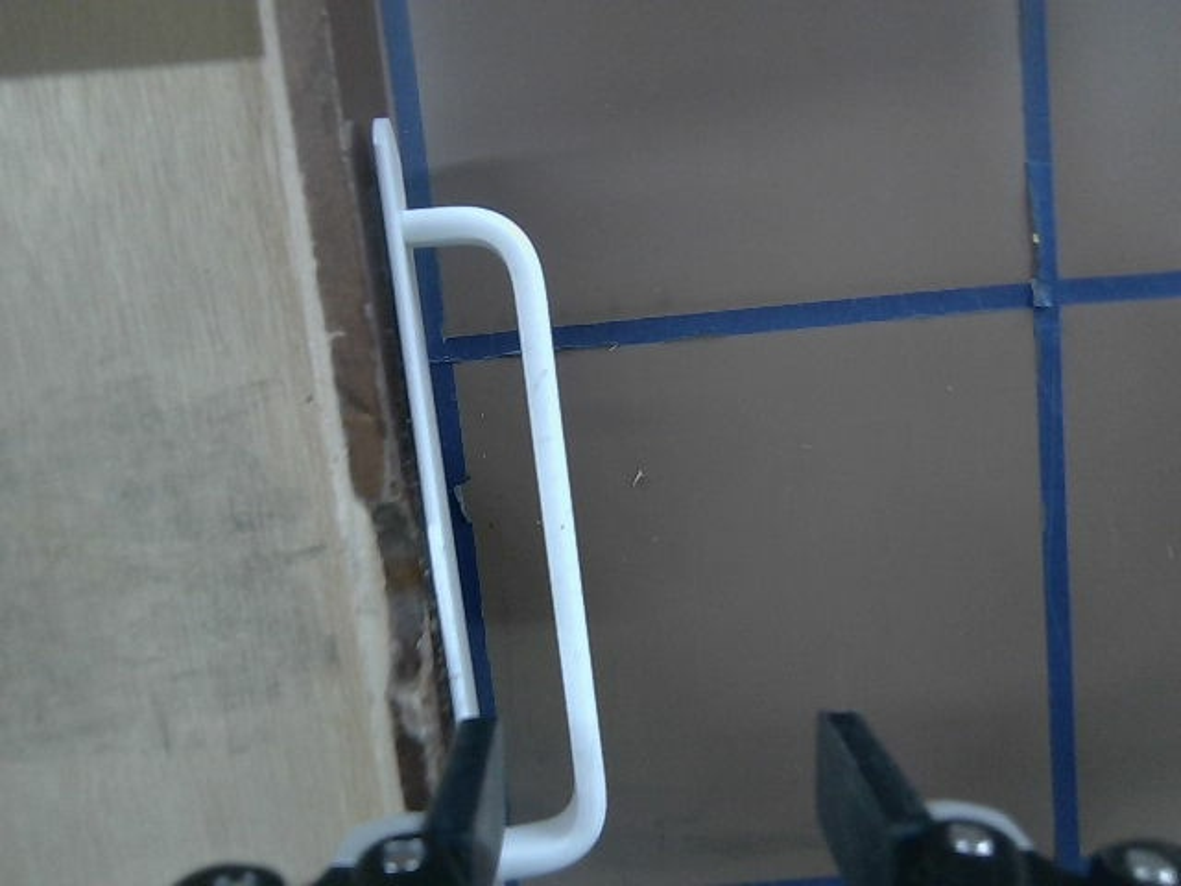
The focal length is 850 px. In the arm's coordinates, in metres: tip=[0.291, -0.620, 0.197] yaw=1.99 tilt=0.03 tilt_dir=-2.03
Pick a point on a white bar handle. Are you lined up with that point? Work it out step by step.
White bar handle: at (539, 848)
Going straight down, the gripper lands at: (634, 554)
Offset right in the picture ≈ -0.028 m
Offset up in the picture ≈ -0.049 m
Picture right, in the arm's axes = (cos(yaw), sin(yaw)) = (cos(1.99), sin(1.99)) = (-0.407, 0.913)
Picture up, in the arm's axes = (-sin(yaw), cos(yaw)) = (-0.913, -0.407)
Move = offset right × picture right + offset up × picture up = -0.028 × (-0.407, 0.913) + (-0.049) × (-0.913, -0.407) = (0.056, -0.006) m
Target = tip + move = (0.291, -0.620) + (0.056, -0.006) = (0.347, -0.626) m
Length of the move = √(0.056² + (-0.006)²) = 0.056 m
Lined up (within 0.02 m)? 0.056 ≥ 0.02, so no
